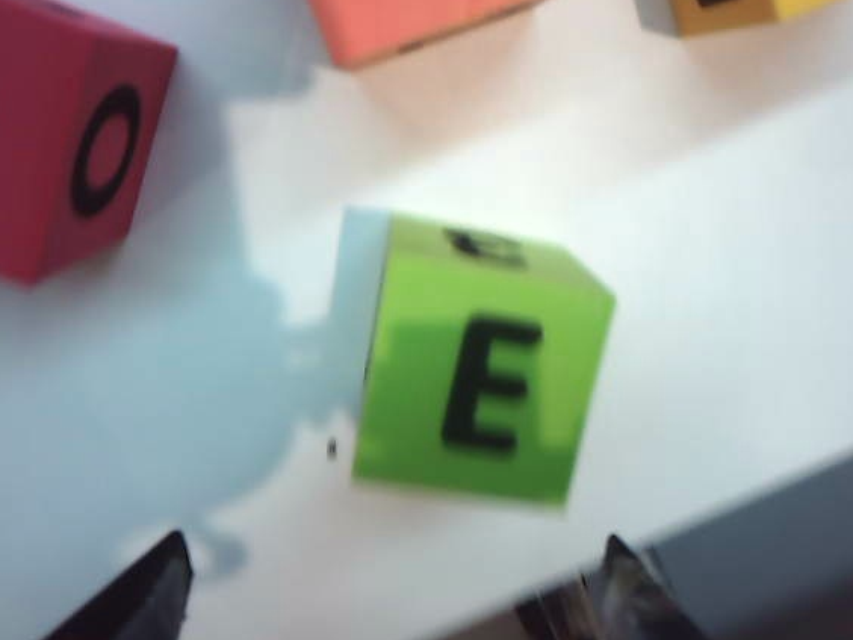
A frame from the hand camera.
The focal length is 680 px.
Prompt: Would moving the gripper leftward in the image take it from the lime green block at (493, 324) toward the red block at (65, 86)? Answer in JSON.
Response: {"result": "yes"}

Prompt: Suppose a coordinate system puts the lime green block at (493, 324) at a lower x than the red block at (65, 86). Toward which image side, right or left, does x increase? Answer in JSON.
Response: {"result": "left"}

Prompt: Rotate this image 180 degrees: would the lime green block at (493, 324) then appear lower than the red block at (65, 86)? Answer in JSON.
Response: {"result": "no"}

